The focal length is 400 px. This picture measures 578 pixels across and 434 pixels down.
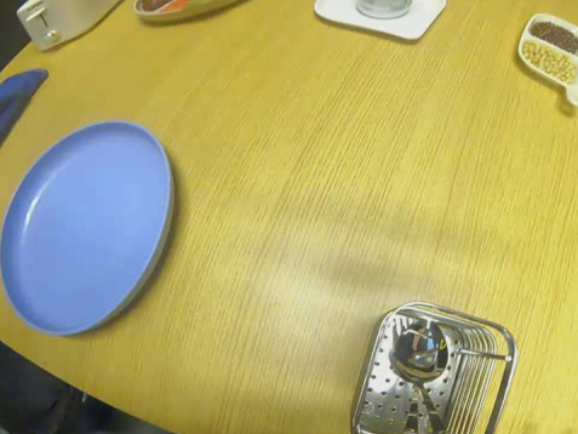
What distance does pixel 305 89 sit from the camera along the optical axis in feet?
1.25

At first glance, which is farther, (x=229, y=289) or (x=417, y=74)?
(x=417, y=74)

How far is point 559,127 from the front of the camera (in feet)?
1.10

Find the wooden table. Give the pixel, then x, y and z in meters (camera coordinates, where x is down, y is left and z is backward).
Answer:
[401,171], at (-0.046, -0.094, -0.333)

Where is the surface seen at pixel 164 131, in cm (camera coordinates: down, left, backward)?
(-10.2, 13.1, -38.4)

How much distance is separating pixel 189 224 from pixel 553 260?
0.31m

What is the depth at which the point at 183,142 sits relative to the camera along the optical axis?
374 mm

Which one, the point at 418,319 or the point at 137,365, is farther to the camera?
the point at 137,365

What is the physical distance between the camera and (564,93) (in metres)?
0.35

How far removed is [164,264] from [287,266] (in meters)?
0.11

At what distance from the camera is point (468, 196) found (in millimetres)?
316

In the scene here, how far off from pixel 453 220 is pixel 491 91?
179mm

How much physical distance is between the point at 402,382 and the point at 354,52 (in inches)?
14.63

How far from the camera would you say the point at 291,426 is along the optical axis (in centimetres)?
26.3

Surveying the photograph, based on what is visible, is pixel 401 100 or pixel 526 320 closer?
pixel 526 320

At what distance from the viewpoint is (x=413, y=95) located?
1.197ft

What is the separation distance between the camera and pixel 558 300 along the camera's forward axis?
0.866 feet

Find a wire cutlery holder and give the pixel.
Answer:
(438,390)

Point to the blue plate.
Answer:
[86,227]

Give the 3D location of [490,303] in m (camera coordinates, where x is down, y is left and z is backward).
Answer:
(0.076, -0.156, -0.275)
